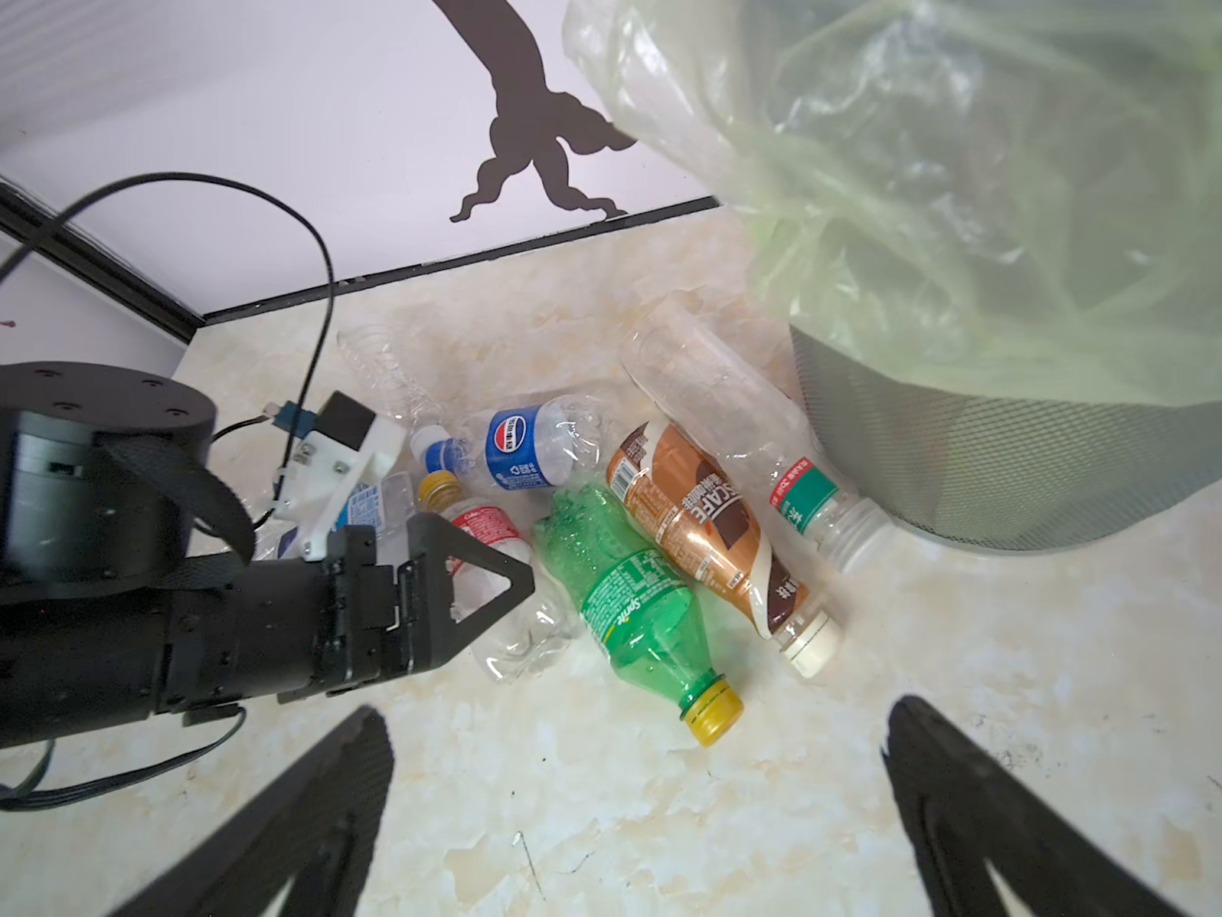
How wide do my fingers need to spread to hold the plastic bottles? Measure in centimetres.
5.8 centimeters

What's the biggest dimension of the plastic bottles? Measure in centimetres.
16.6 centimeters

depth from camera for the bin
Measure in centimetres.
19.0 centimeters

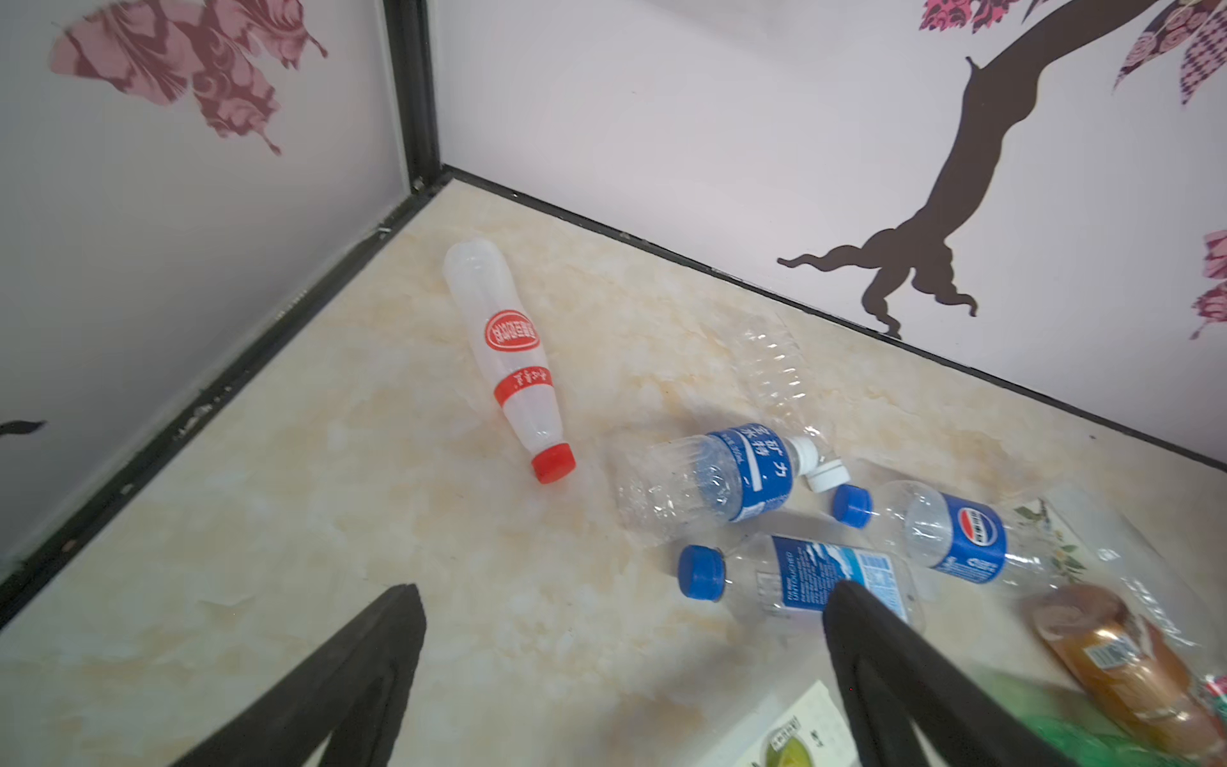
How wide do my fingers need to spread to hold the red-capped bottle? Measure in centimetres.
5.0 centimeters

What's the biggest dimension of the red-capped bottle? Measure in centimetres.
20.2 centimeters

depth from camera for the red-capped bottle
Measure in centimetres.
32.6 centimeters

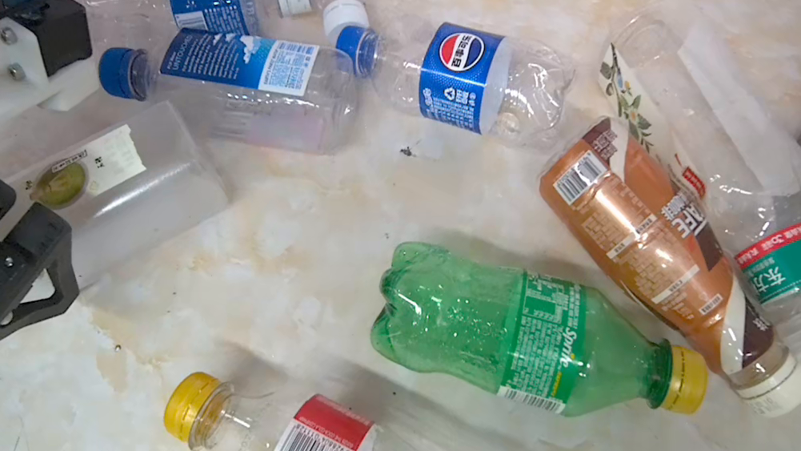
What's the biggest dimension of the green bottle? Measure in centimetres.
15.4 centimeters

depth from camera for the green bottle
Measure in centimetres.
25.3 centimeters

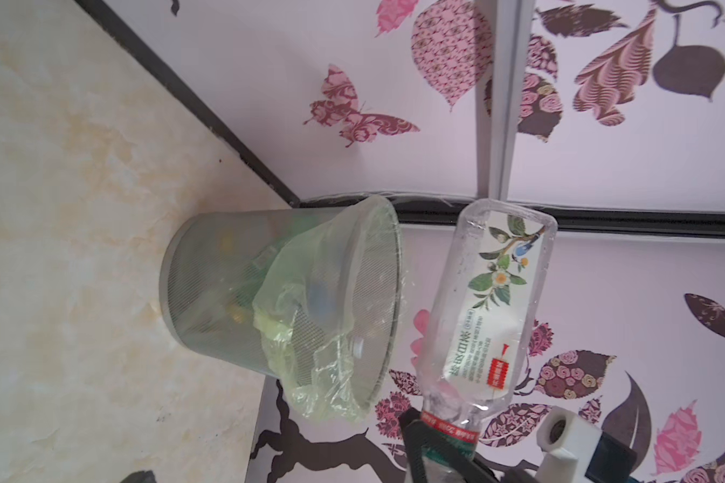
What's the biggest dimension of the bottle? Measure in centimetres.
15.9 centimeters

depth from camera for the bottle
Measure in centimetres.
24.7 centimeters

